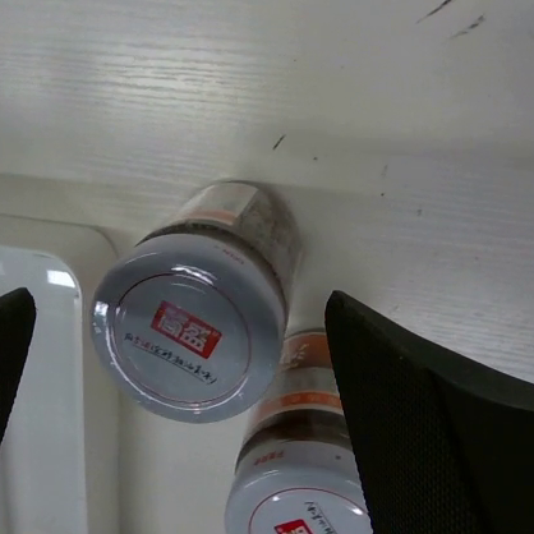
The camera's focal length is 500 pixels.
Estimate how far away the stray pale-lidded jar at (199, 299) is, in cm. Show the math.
Actual size: about 5.7 cm
Edge pixels: (102, 280), (285, 316)
Size in pixels = sqrt((285 - 102)^2 + (316 - 280)^2) = 187 px
Distance from the camera = focal length * actual size / size in pixels = 500 * 5.7 / 187 = 15.2 cm
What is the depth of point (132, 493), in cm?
30.5
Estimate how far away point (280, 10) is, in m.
0.205
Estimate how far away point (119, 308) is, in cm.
15.6
